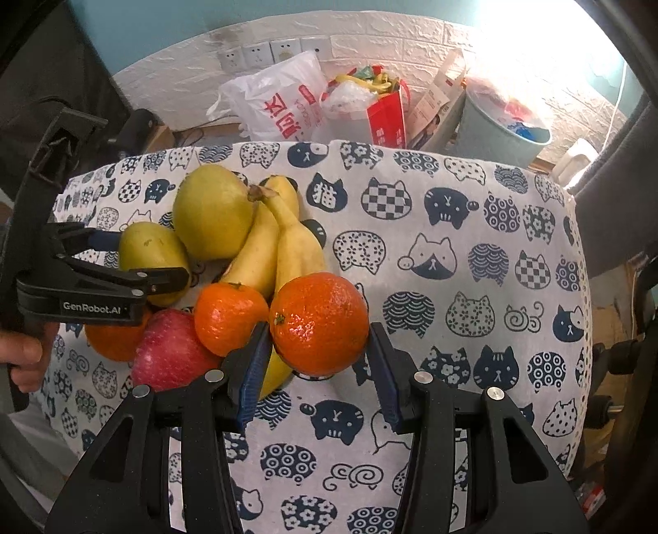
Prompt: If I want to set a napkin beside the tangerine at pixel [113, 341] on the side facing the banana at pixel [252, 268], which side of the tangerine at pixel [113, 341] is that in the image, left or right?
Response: right

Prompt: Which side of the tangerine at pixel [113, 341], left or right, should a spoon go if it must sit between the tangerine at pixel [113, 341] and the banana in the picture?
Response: right

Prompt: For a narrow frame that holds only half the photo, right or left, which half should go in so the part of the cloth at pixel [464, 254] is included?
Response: right

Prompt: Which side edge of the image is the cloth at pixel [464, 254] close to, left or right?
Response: right

